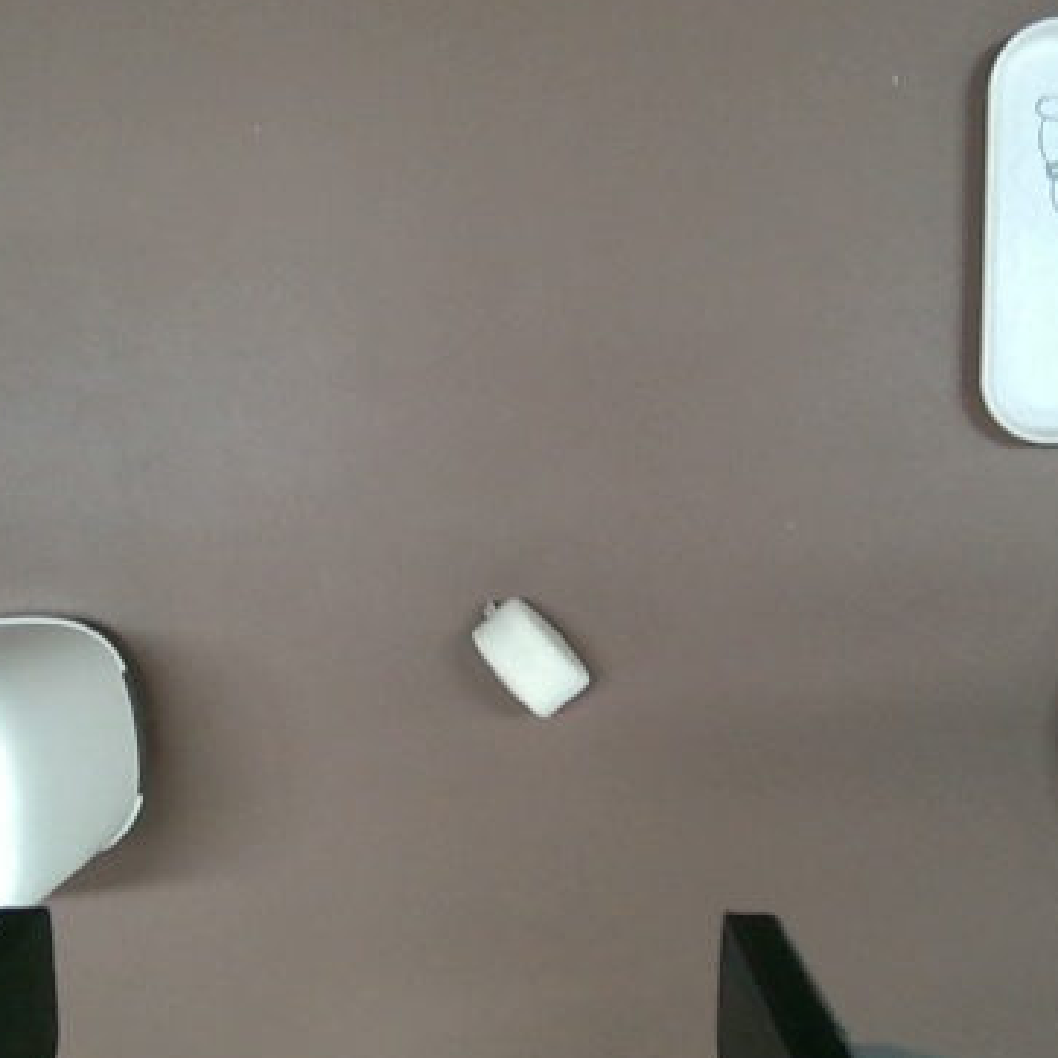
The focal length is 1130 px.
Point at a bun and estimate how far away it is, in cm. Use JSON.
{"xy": [529, 657], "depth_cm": 59.2}
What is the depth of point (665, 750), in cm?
62.7
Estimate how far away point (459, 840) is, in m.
0.633
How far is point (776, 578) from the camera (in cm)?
62.1
